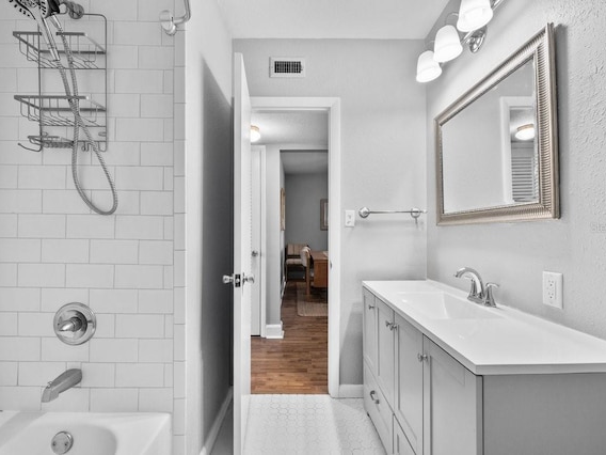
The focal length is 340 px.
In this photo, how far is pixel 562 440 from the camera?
2.77 feet

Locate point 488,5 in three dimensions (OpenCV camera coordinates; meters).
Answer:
(0.76, -0.91, 1.40)

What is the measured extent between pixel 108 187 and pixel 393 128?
5.84 feet

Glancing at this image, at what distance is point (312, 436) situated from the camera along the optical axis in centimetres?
189

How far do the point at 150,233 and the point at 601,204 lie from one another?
5.05ft

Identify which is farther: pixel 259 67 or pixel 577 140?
pixel 259 67

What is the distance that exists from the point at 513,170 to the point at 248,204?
1336 mm

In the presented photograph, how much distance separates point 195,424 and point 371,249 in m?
1.45

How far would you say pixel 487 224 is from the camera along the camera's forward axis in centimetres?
161

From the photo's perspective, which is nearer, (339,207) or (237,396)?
(237,396)

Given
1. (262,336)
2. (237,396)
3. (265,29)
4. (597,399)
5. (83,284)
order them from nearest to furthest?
1. (597,399)
2. (83,284)
3. (237,396)
4. (265,29)
5. (262,336)

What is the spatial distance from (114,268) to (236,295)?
526 millimetres

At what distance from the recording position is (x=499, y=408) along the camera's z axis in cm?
85

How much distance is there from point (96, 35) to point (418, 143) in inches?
74.9

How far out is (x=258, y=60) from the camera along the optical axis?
92.3 inches

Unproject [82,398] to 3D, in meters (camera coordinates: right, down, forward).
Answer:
(-0.87, 0.67, 1.34)

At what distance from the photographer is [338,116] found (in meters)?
2.31

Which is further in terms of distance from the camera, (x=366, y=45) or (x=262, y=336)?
(x=262, y=336)

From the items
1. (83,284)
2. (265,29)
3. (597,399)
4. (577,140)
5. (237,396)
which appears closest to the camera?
(597,399)

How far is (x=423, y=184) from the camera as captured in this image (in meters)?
2.35

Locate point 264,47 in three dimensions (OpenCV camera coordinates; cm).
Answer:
(-27, -124, 235)

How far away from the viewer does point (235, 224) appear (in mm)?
1617

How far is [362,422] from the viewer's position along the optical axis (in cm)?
203
